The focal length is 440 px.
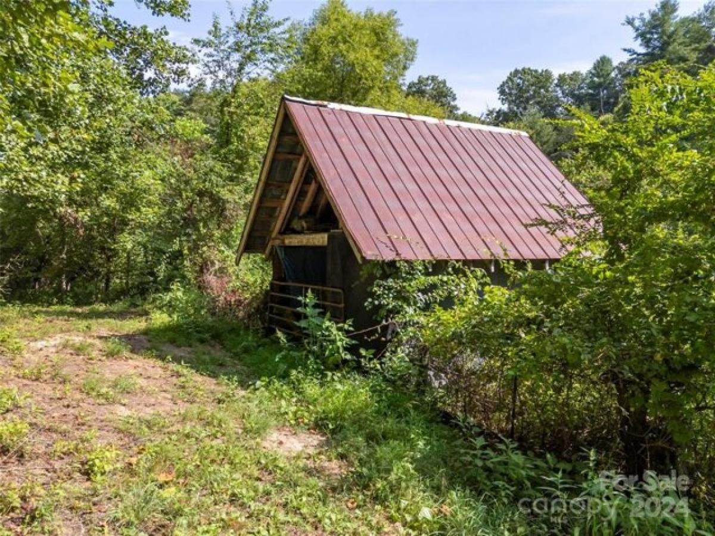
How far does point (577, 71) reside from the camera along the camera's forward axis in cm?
5719

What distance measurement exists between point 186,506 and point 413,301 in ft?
12.7

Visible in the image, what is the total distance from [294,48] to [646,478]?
58.2 feet

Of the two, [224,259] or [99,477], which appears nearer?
[99,477]

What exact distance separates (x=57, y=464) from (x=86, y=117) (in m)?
7.14

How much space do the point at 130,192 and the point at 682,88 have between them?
12.7 meters

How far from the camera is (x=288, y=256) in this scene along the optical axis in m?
9.52

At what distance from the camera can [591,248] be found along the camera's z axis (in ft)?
13.3

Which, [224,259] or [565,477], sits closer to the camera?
[565,477]

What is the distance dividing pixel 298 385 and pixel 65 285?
13389 mm

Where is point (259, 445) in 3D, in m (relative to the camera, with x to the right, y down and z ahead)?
(-0.88, 1.59, 3.95)

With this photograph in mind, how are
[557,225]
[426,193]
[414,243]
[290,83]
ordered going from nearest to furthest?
[557,225], [414,243], [426,193], [290,83]

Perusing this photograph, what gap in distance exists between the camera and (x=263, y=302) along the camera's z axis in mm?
9930

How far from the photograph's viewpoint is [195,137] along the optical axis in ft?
46.6

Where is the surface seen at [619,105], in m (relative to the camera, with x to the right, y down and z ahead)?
(3.84, -2.39, 6.45)

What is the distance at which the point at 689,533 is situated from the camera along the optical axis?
8.54ft

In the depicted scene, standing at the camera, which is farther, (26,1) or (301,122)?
(301,122)

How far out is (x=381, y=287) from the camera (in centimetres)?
614

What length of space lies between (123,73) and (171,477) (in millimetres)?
9417

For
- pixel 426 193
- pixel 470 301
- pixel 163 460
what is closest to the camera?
pixel 163 460

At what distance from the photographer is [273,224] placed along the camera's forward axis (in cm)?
999

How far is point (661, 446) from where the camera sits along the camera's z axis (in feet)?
11.5

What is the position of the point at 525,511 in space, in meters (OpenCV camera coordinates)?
(1.24, 1.80, 3.25)
